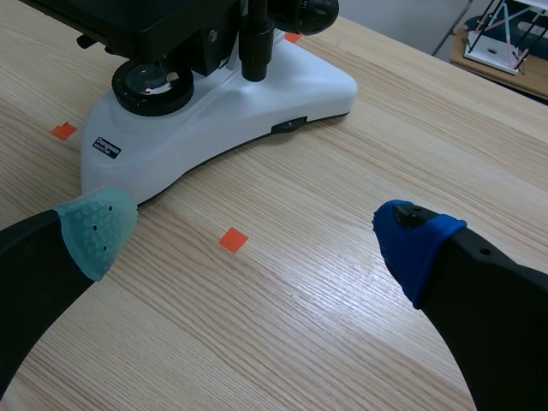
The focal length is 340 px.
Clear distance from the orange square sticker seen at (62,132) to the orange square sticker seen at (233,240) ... 0.196 m
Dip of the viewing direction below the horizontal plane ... 60 deg
